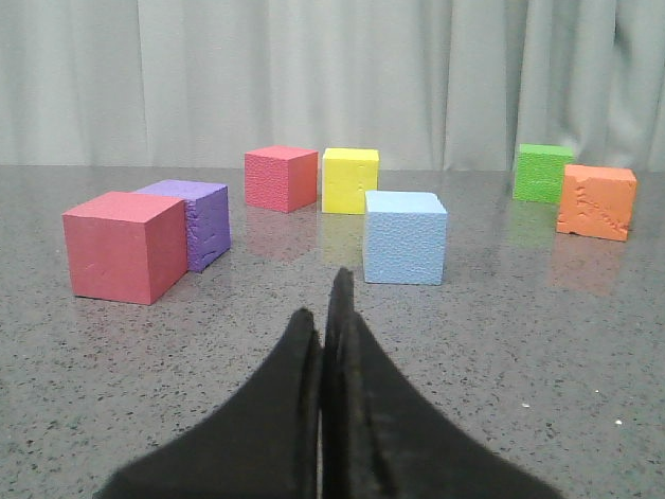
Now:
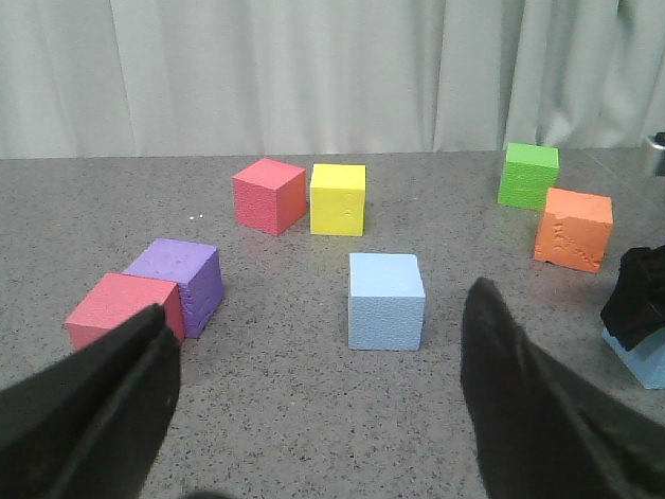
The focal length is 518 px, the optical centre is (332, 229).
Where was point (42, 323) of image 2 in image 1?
[35, 259]
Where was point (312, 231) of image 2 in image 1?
[324, 210]
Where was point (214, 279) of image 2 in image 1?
[222, 216]
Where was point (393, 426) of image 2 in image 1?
[417, 334]
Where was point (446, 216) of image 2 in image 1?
[461, 205]
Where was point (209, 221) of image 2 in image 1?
hidden
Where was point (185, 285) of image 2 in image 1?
[193, 202]
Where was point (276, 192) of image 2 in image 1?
[288, 162]
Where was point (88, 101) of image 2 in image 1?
[107, 108]
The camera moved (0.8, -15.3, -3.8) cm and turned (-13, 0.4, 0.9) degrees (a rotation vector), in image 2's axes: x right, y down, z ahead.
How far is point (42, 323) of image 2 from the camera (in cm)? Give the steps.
Match in image 1: (35, 259)
Lens distortion: small
With the camera's turn undone = (35, 259) rotated by (13, -0.4, -0.9) degrees = (26, 145)
Shift in y = 145 - 323 = -178 px
Pixels from centre = 145 - 229 = -84 px
Depth = (focal length × move down - pixels from centre × move ahead) / shift = (518 × (-15.3) - (-84) × (-3.8)) / (-178) = (-7925.4 - 319.2) / (-178) = -8244.6 / (-178) = 46.3 cm
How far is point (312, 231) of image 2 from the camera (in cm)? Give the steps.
Match in image 1: (324, 210)
Lens distortion: small
With the camera's turn undone = (324, 210) rotated by (13, -0.4, -0.9) degrees = (319, 89)
Shift in y = 89 - 231 = -142 px
Pixels from centre = 89 - 229 = -140 px
Depth = (focal length × move down - pixels from centre × move ahead) / shift = (518 × (-15.3) - (-140) × (-3.8)) / (-142) = (-7925.4 - 532) / (-142) = -8457.4 / (-142) = 59.6 cm
